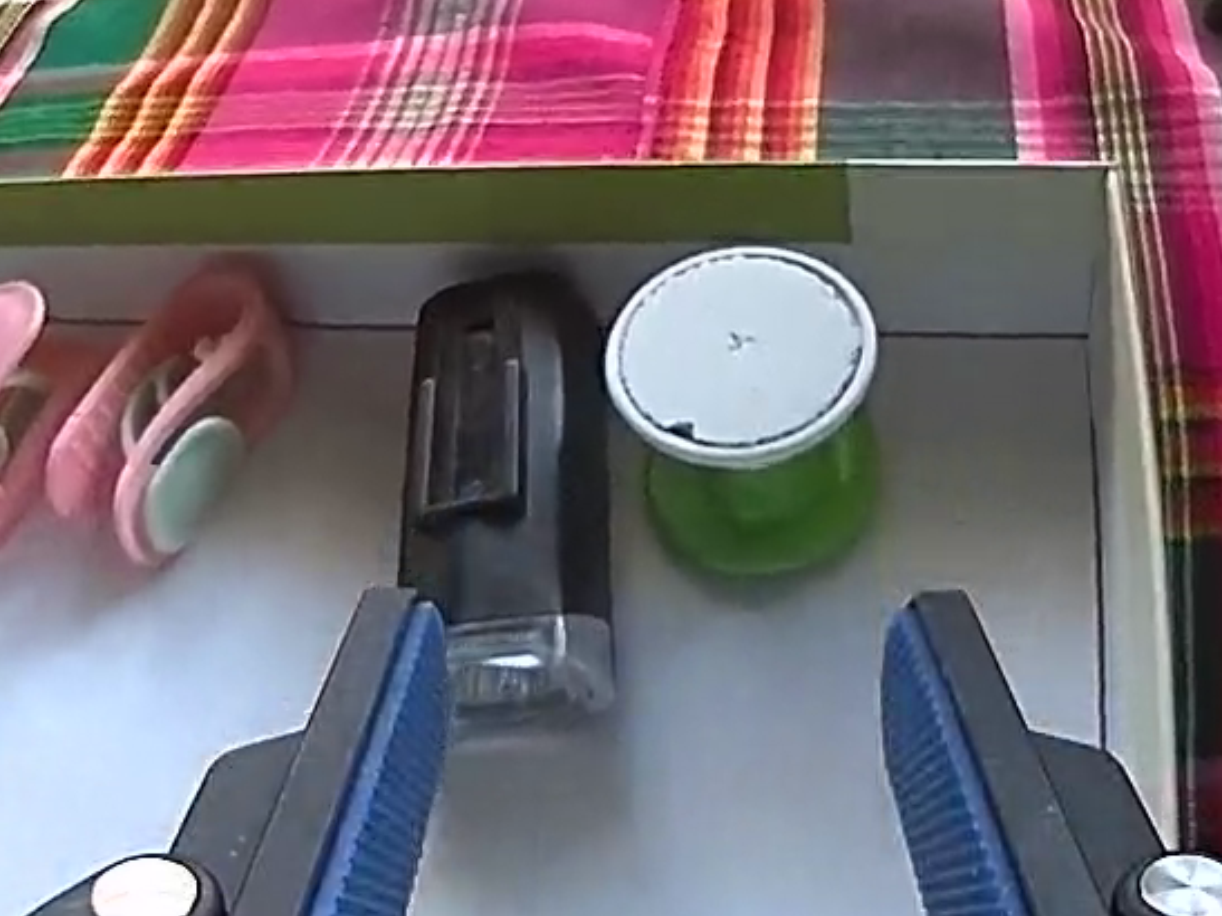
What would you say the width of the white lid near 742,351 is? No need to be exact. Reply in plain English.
From the image, the width of the white lid near 742,351 is estimated at 3 cm.
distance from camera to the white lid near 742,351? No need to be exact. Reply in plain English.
The camera sees the white lid near 742,351 at a depth of 17 cm.
